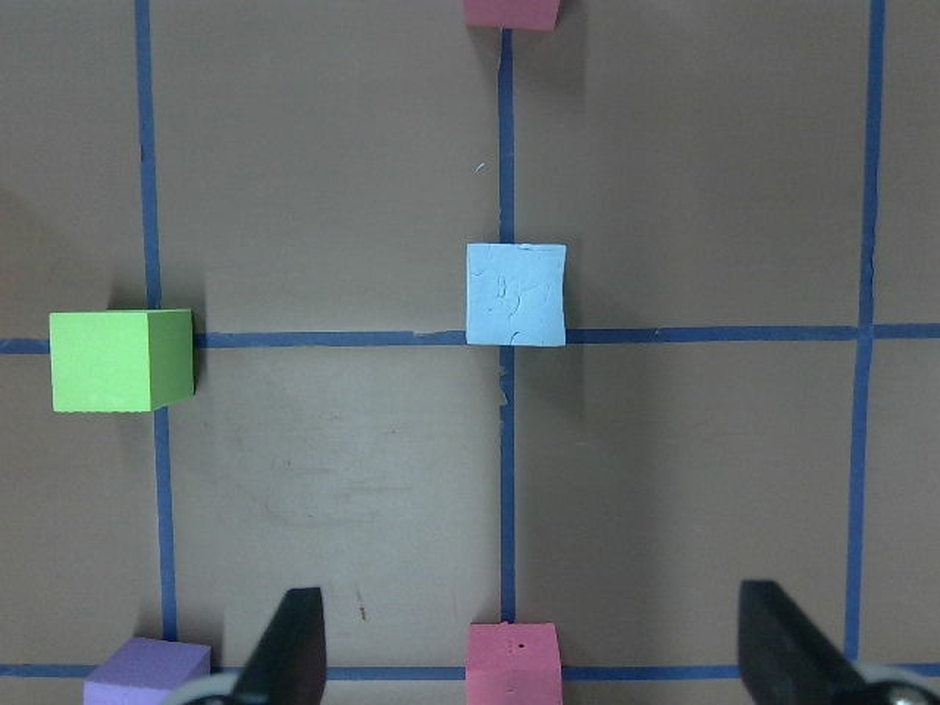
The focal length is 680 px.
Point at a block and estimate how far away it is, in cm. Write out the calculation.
Location: (514, 279)
Opposite edges: (515, 244), (515, 344)
Span in the image = 344 - 244 = 100 px
Real span ≈ 5.8 cm
Depth = focal length × real span / span in the image = 680 × 5.8 / 100 = 39.4 cm
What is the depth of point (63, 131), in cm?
45.6
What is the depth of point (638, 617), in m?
0.47
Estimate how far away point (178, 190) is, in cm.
45.8
